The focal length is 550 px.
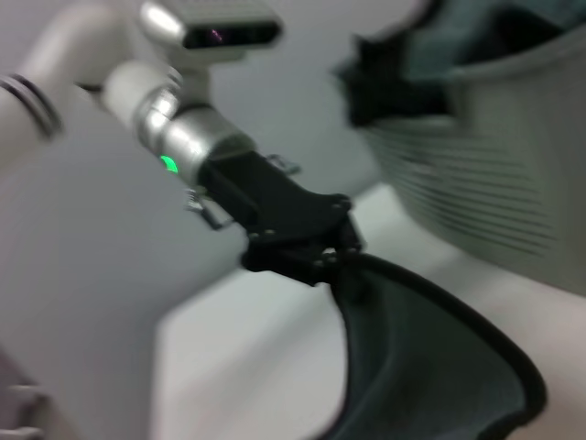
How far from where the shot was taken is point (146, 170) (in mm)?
743

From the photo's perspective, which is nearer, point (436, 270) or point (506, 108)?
point (506, 108)

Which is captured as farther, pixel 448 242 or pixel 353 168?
pixel 353 168

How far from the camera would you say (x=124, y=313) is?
80.2cm

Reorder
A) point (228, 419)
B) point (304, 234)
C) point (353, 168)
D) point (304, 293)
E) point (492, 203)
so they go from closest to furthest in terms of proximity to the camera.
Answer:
1. point (304, 234)
2. point (492, 203)
3. point (228, 419)
4. point (304, 293)
5. point (353, 168)

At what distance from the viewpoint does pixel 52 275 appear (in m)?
0.756

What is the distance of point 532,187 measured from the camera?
1.270ft

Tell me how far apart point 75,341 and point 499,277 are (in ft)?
1.941

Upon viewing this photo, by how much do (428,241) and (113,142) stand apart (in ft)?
1.370

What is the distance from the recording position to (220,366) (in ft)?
2.029

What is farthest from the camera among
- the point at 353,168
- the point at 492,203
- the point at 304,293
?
the point at 353,168

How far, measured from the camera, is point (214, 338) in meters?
0.677

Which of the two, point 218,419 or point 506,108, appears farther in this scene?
point 218,419

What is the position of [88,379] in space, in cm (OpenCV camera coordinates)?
(-30.9, 23.3, 82.1)

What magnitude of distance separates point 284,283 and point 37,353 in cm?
37.6

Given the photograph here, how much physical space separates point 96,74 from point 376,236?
376 millimetres

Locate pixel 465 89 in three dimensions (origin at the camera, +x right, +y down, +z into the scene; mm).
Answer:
(110, -87, 368)

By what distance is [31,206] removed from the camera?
2.367 ft

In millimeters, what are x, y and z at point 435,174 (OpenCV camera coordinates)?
(117, -40, 476)

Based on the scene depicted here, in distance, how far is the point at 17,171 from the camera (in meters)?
0.704

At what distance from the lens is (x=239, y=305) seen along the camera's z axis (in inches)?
28.14

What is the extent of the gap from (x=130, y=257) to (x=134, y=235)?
0.033 metres

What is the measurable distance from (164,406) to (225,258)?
0.254 metres
